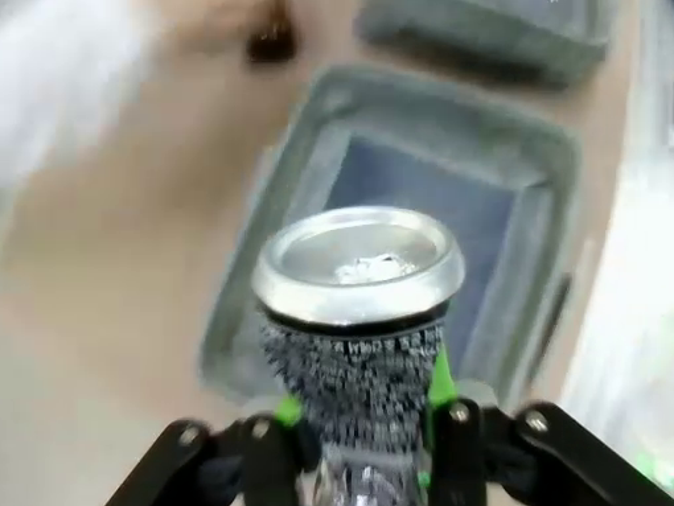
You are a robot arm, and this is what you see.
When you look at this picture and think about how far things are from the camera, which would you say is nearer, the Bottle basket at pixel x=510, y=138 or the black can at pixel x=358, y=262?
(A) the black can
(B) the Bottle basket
(A) the black can
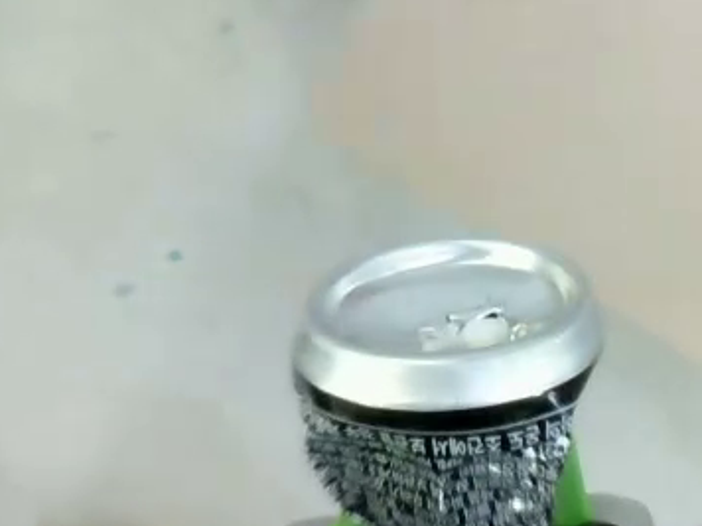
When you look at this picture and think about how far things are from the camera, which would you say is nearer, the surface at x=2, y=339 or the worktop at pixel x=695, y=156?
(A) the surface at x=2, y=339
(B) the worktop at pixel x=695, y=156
(B) the worktop at pixel x=695, y=156
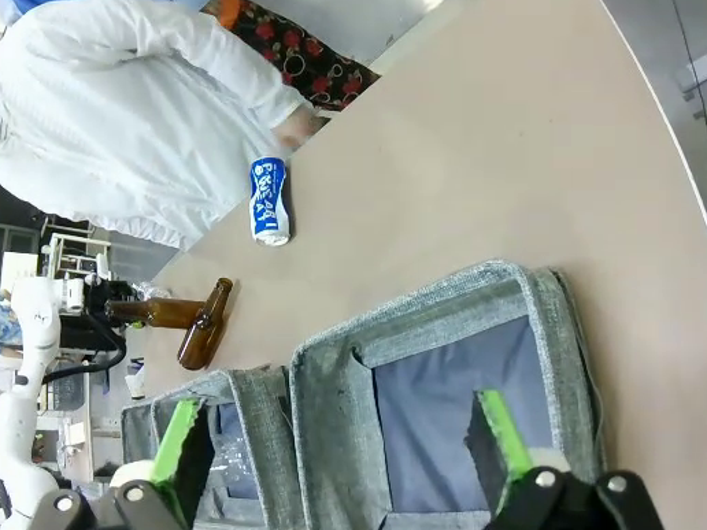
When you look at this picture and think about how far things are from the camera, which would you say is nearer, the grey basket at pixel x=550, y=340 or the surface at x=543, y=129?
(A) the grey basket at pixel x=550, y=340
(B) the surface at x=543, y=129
(A) the grey basket at pixel x=550, y=340
